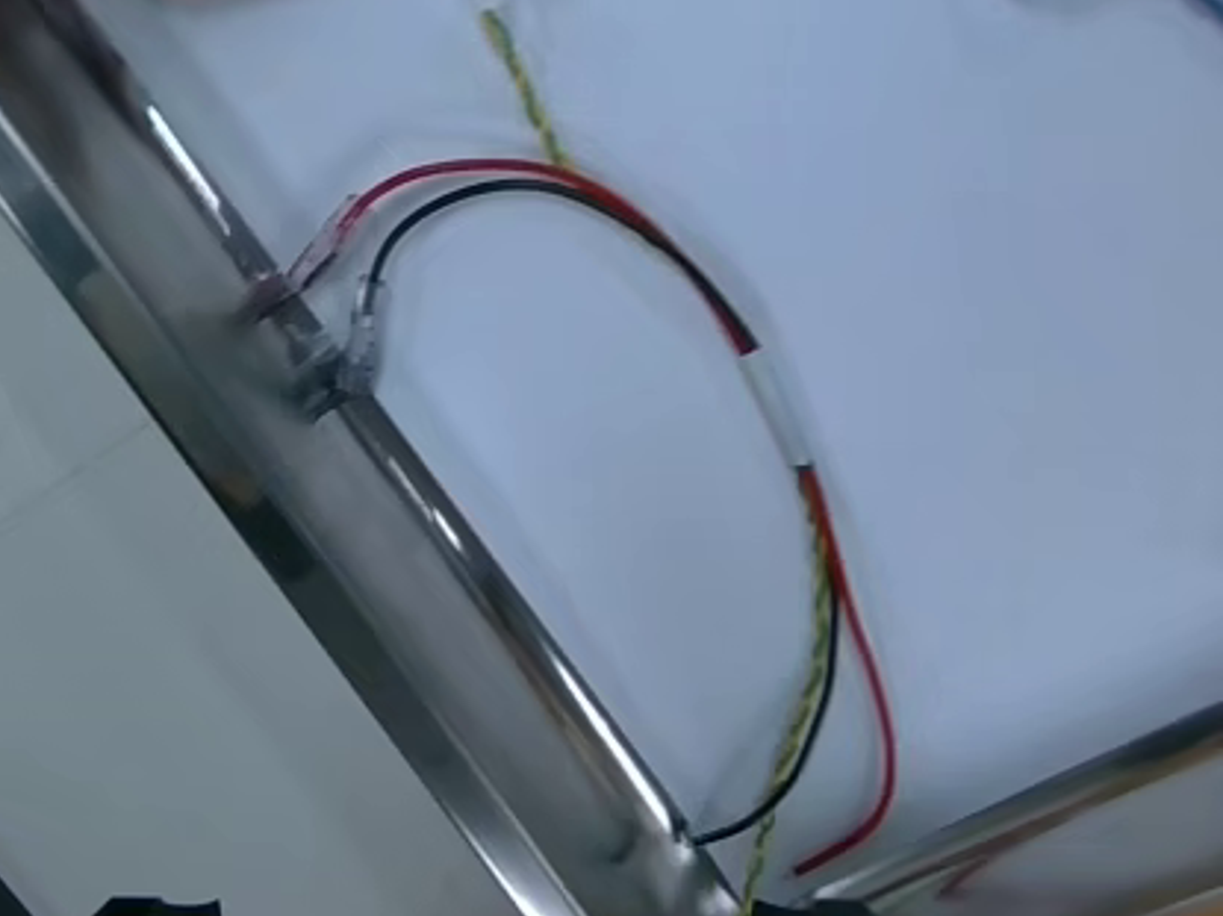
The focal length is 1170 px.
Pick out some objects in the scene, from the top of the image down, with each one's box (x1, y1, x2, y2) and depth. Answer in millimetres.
- red and black wire: [253, 156, 896, 875], 209 mm
- metal connector: [289, 194, 357, 292], 218 mm
- metal connector: [339, 280, 380, 398], 223 mm

